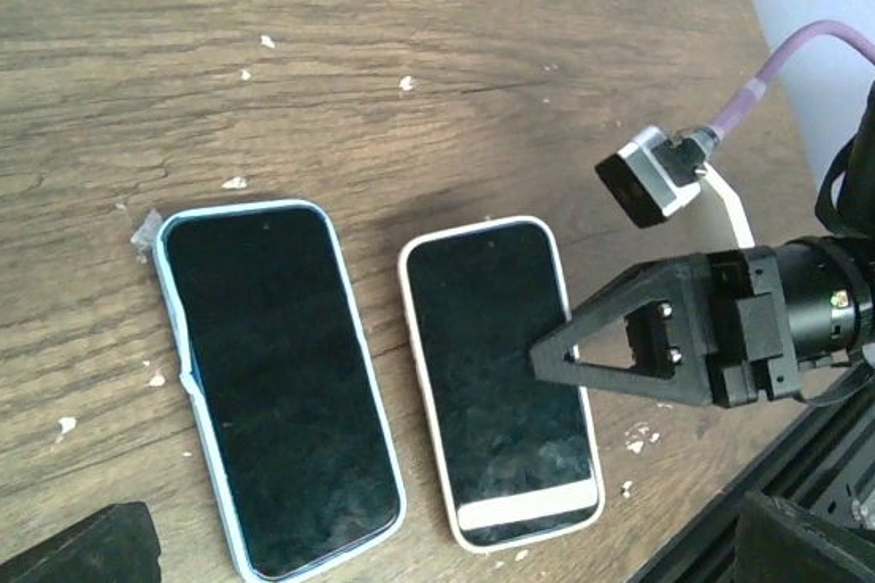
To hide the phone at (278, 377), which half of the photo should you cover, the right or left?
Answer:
left
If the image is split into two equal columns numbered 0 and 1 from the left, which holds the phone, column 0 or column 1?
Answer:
column 0
